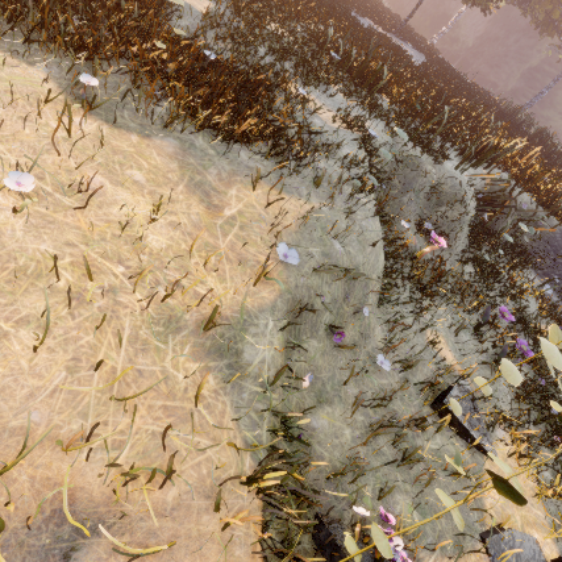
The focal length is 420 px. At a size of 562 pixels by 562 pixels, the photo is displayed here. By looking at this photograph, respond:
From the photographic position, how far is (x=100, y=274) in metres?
3.16

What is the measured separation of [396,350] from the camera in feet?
21.7

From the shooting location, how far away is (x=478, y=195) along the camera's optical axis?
12.2m

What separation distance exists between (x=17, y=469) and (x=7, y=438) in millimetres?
176

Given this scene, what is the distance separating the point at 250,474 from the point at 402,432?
264 centimetres

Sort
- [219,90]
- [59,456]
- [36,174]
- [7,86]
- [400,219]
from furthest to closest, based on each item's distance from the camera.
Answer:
[400,219] > [219,90] > [7,86] > [36,174] > [59,456]

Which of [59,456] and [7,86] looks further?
[7,86]

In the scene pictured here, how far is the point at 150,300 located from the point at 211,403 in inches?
33.9

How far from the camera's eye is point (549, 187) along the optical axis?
17.4 m

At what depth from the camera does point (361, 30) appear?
17.0 meters

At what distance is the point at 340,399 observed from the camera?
5341 mm

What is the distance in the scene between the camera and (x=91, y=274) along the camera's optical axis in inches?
116

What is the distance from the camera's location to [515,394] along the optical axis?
785 cm

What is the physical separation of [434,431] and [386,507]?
129 cm

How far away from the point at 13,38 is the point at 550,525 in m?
8.88

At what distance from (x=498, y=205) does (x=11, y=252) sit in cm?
1255

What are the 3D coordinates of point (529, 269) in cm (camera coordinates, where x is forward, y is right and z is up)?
(1338, 733, 42)

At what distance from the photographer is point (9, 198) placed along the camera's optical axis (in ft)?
10.2

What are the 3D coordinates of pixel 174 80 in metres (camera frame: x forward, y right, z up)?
(5.21, -1.40, 2.62)

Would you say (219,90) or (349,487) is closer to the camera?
(349,487)

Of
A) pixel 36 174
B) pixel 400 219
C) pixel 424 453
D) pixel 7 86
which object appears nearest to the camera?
pixel 36 174

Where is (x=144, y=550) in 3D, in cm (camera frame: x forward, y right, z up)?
(231, -75, -144)
